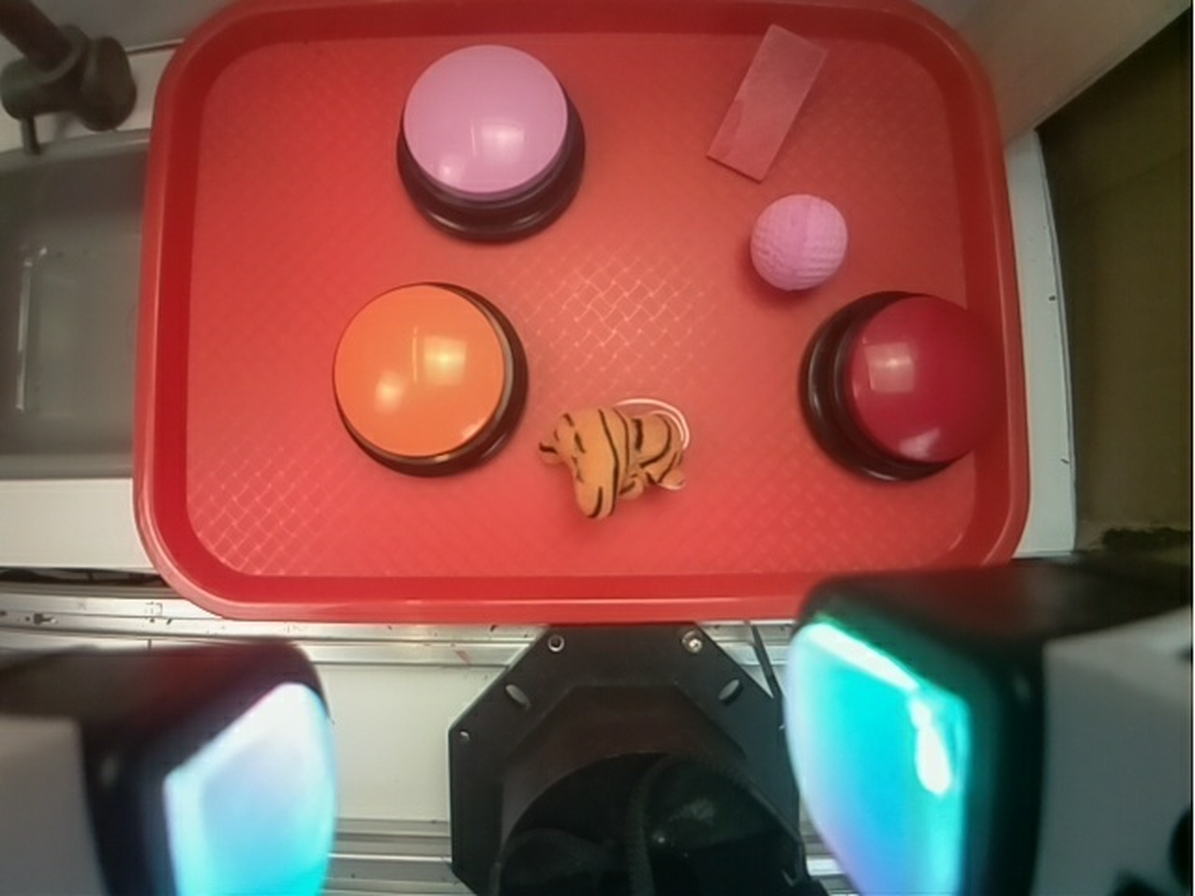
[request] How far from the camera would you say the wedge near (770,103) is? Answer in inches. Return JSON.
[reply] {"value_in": 11.0}
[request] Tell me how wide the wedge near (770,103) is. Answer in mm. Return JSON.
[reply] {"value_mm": 30}
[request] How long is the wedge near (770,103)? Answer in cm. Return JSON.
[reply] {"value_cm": 6.6}
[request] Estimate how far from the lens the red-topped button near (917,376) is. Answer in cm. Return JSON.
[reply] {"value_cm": 25.5}
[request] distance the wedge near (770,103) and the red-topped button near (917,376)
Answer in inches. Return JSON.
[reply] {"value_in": 5.7}
